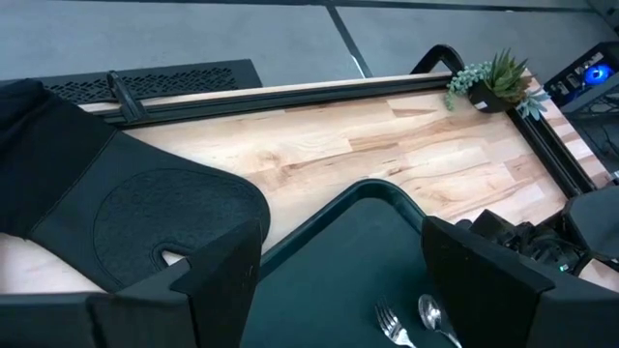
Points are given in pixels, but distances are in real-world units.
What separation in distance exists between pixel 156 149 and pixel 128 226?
103 millimetres

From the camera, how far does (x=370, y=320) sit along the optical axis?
0.39 metres

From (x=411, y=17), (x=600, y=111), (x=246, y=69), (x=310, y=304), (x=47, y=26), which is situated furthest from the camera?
(x=600, y=111)

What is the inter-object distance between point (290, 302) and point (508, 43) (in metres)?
2.95

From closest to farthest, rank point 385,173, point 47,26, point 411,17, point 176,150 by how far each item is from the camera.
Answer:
point 176,150 → point 385,173 → point 47,26 → point 411,17

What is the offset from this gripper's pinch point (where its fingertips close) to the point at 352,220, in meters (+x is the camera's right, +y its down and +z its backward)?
(0.047, 0.043, -0.337)

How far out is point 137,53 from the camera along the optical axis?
4.100ft

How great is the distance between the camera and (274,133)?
47.1cm

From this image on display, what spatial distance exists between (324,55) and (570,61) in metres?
2.53

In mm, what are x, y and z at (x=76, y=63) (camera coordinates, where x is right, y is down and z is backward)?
(-864, -417, -1137)

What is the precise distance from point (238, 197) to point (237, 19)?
4.668 ft

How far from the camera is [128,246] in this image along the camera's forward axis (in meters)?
0.34

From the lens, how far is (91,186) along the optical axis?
351 millimetres

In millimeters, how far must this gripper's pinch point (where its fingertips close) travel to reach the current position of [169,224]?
307

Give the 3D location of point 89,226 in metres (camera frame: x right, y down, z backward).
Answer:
(-0.240, 0.054, -0.334)

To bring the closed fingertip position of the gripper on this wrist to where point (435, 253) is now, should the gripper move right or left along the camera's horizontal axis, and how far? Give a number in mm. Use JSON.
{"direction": "right", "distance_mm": 28}

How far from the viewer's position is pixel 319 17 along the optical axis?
179.7 cm

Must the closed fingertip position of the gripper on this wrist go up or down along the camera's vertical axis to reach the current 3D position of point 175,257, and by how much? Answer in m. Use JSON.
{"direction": "down", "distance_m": 0.072}

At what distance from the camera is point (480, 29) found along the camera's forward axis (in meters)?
2.44

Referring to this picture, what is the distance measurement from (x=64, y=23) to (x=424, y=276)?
1528 mm

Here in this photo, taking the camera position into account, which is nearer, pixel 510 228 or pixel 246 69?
pixel 510 228

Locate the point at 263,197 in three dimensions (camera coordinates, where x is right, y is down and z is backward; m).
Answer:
(-0.064, 0.027, -0.410)

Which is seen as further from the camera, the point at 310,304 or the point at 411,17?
the point at 411,17

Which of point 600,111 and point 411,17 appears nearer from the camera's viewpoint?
point 411,17

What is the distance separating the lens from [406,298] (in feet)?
1.37

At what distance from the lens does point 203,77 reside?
955mm

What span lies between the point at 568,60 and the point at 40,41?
12.116 feet
